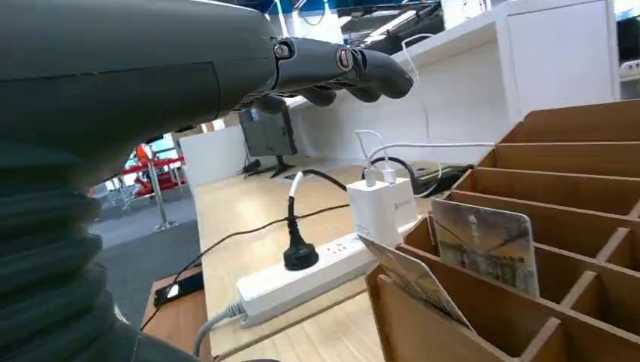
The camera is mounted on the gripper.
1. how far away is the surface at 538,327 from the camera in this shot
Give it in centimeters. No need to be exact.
Estimated at 12 centimeters.
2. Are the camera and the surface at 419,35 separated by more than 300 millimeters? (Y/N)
Y
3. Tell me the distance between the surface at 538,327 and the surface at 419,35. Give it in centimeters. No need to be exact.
approx 52 centimeters
